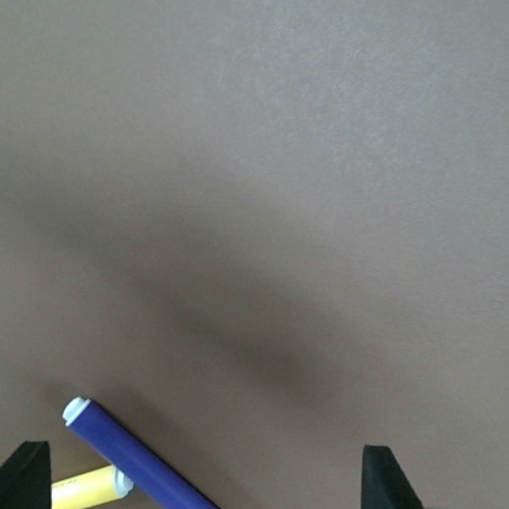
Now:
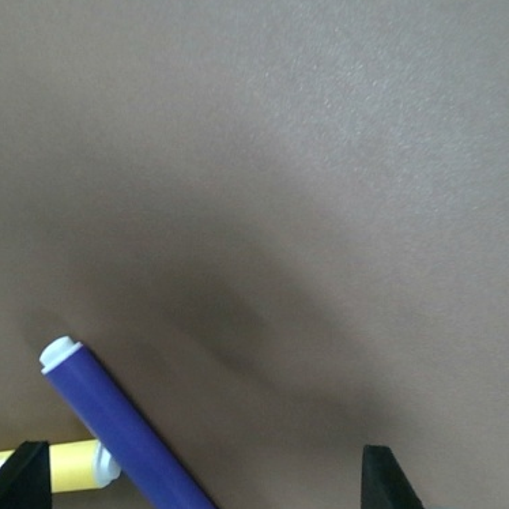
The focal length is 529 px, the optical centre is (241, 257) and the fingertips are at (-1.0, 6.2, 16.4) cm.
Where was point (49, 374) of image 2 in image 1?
[71, 426]
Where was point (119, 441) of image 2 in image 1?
[130, 466]
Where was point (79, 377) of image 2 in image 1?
[93, 425]
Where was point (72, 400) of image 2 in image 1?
[90, 441]
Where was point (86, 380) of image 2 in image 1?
[99, 426]
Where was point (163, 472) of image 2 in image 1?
[166, 484]
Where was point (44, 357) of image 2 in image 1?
[65, 414]
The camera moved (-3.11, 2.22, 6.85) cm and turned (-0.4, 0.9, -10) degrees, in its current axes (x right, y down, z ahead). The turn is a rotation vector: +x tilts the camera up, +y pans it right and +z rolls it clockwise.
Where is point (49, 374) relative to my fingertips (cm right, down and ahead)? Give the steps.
Match in image 1: (71, 426)
Lens distortion: small
With the camera's turn undone = (71, 426) rotated by (0.4, -0.9, 10) degrees = (36, 390)
Disparity in y = 390 − 374 = 16 px
Pixels from centre = 390 − 257 = 133 px
Depth = (focal length × move down − pixels from centre × move ahead) ÷ disparity = (529 × 2.22 − 133 × 6.85) ÷ 16 = (1174.38 − 911.05) ÷ 16 = 263.33 ÷ 16 = 16.5 cm
Right of the camera = (x − centre x) × depth ÷ focal length = (49 − 241) × 16.5 ÷ 529 = -6.0 cm
Down from the camera = (y − centre y) × depth ÷ focal length = (374 − 257) × 16.5 ÷ 529 = 3.6 cm
From the fingertips = (right, down, depth) − fingertips = (-6.0, 3.6, 16.5) − (-1.0, 6.2, 16.4) = (-5.0, -2.6, 0.1) cm
If I closed now, would that point be between the fingertips? no
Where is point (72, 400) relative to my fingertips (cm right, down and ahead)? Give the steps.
Match in image 1: (90, 441)
Lens distortion: small
With the camera's turn undone = (90, 441) rotated by (0.4, -0.9, 10) degrees = (52, 408)
Disparity in x = 52 − 72 = -20 px
Pixels from centre = 52 − 241 = -189 px
Depth = (focal length × move right − pixels from centre × move ahead) ÷ disparity = (529 × (-3.11) − (-189) × 6.85) ÷ (-20) = (-1645.19 − (-1294.65)) ÷ (-20) = -350.54 ÷ (-20) = 17.5 cm
Right of the camera = (x − centre x) × depth ÷ focal length = (72 − 241) × 17.5 ÷ 529 = -5.6 cm
Down from the camera = (y − centre y) × depth ÷ focal length = (400 − 257) × 17.5 ÷ 529 = 4.7 cm
From the fingertips = (right, down, depth) − fingertips = (-5.6, 4.7, 17.5) − (-1.0, 6.2, 16.4) = (-4.6, -1.5, 1.1) cm
If I closed now, would that point be between the fingertips? no
